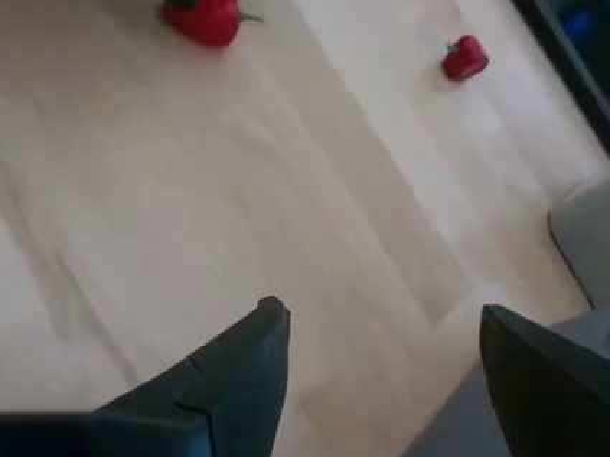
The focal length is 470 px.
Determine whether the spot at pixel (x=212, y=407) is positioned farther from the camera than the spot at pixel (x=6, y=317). no
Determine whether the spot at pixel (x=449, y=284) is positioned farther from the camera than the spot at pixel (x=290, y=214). yes
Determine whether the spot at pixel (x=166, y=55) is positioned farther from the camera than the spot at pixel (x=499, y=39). no
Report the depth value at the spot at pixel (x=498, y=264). approx. 29.9 cm
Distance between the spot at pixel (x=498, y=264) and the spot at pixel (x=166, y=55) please approx. 23.1 cm
